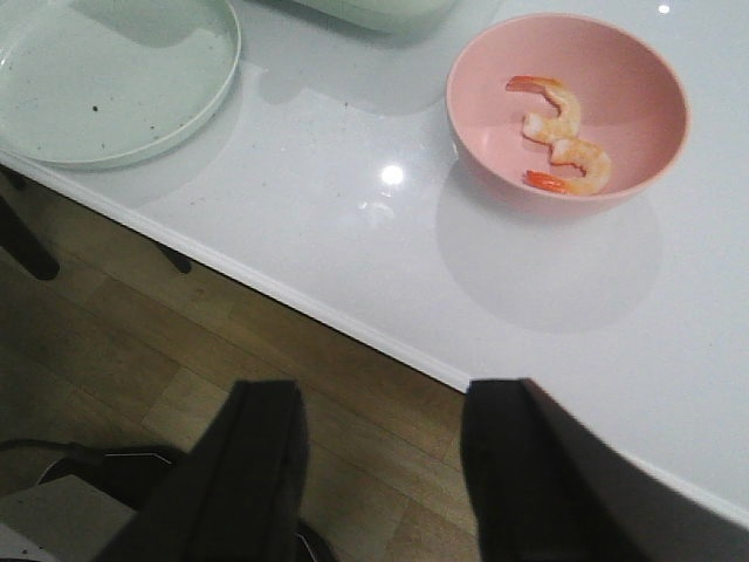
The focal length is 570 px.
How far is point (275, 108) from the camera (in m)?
0.395
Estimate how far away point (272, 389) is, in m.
0.104
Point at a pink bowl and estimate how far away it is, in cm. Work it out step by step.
Location: (627, 90)
Edges: (454, 138), (680, 87)
Size in the image = √((680 − 454)² + (138 − 87)²) = 232 px
Actual size ≈ 13.6 cm
Depth = focal length × actual size ÷ size in the image = 570 × 13.6 ÷ 232 = 33.4 cm
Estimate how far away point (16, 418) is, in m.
1.060
